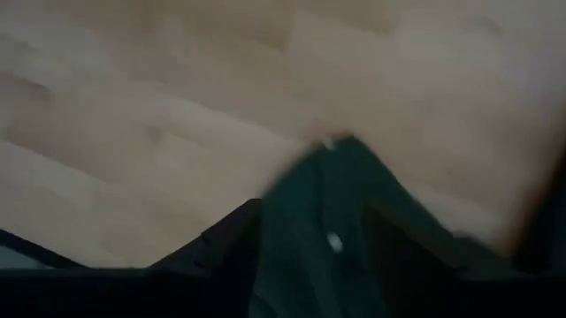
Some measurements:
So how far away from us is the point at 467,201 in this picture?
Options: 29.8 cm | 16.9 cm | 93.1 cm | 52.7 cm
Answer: 29.8 cm
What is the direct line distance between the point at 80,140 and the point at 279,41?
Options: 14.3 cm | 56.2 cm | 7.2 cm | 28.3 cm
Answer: 28.3 cm
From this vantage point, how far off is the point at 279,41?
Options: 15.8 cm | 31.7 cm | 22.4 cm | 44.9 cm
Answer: 31.7 cm
